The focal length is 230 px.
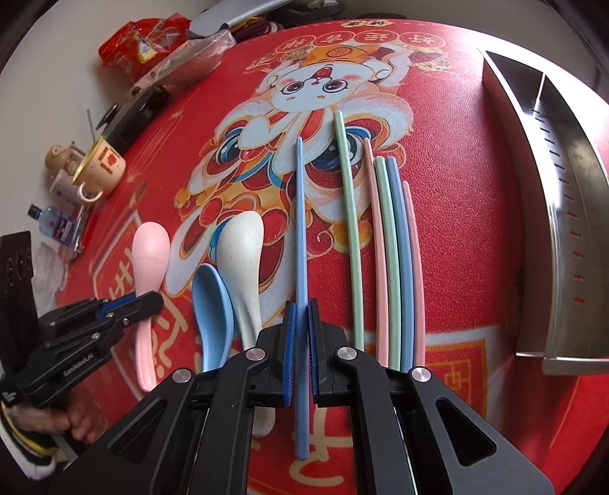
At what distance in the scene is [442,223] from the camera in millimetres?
120

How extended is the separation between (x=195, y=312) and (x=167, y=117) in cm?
40.4

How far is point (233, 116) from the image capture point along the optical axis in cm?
23.9

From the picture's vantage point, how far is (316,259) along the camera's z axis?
0.459 feet

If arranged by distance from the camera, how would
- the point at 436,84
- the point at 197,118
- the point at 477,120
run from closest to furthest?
the point at 477,120
the point at 436,84
the point at 197,118

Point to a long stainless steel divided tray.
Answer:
[571, 228]

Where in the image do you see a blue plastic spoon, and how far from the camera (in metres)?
(211, 304), 0.138 metres

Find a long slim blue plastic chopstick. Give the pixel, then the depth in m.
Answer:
(299, 228), 0.147 m

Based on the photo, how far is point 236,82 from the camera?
0.287 m

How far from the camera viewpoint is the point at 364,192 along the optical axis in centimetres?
14.5

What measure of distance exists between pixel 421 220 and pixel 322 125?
4.63 inches

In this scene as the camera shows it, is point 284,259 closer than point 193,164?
Yes

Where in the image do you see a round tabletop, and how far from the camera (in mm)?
(475, 236), 109 mm

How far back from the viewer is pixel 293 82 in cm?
22.9

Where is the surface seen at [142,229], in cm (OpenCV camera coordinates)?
(-13.5, -2.0, 16.9)

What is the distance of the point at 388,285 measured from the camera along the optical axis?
116mm

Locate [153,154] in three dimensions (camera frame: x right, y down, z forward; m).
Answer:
(-0.228, -0.154, 0.292)

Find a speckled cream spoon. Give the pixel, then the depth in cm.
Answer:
(241, 251), 13.9 cm

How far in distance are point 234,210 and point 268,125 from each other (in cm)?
9.9

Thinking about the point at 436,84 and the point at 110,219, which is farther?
the point at 110,219

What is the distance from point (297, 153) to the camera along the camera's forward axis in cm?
17.6

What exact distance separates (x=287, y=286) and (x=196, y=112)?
32.2cm
